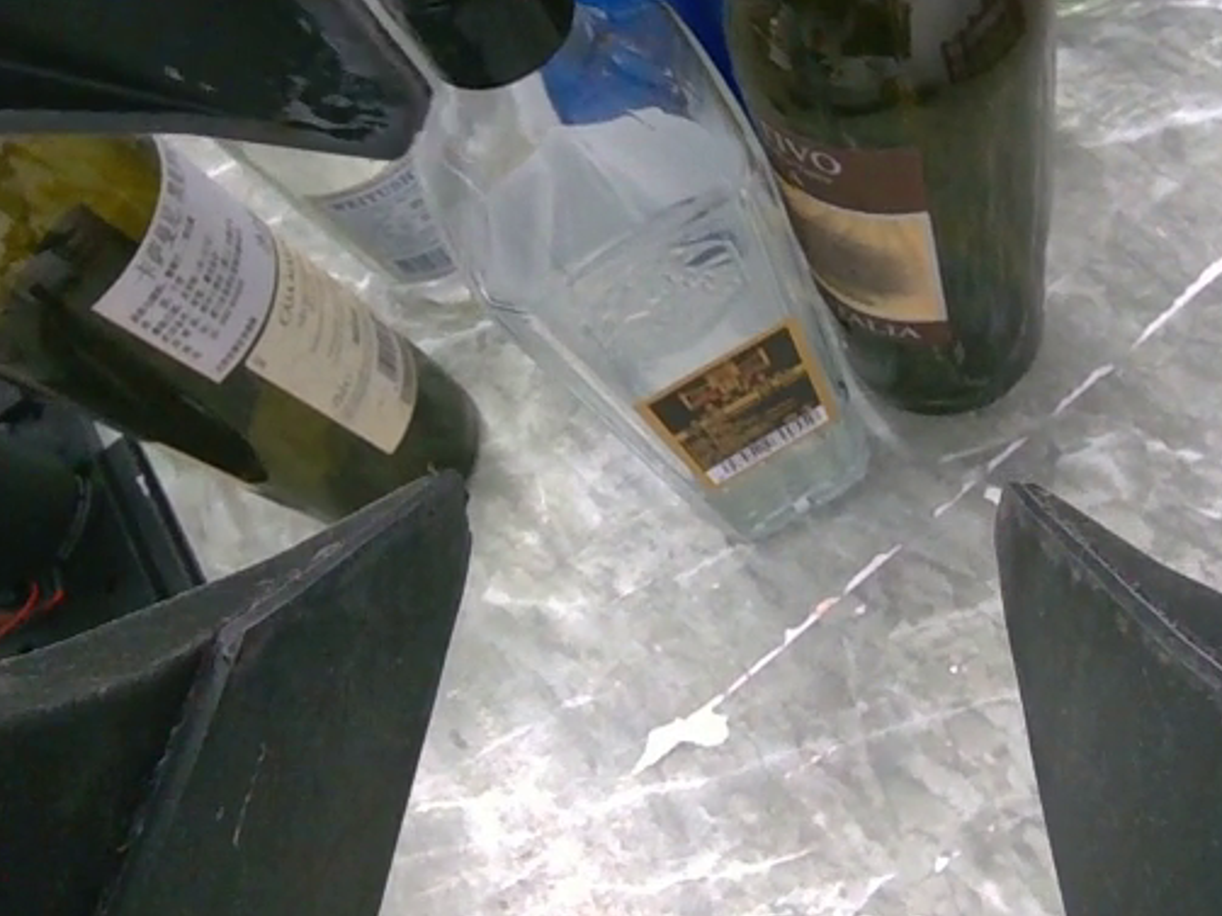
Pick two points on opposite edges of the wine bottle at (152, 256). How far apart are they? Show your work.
True span: about 6.9 cm
Endpoints: (83, 407), (193, 169)
Span in the image = sqrt((193 - 83)^2 + (407 - 169)^2) = 262 px
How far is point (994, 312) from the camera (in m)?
0.31
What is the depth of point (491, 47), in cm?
17.5
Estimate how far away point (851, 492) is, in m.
0.38
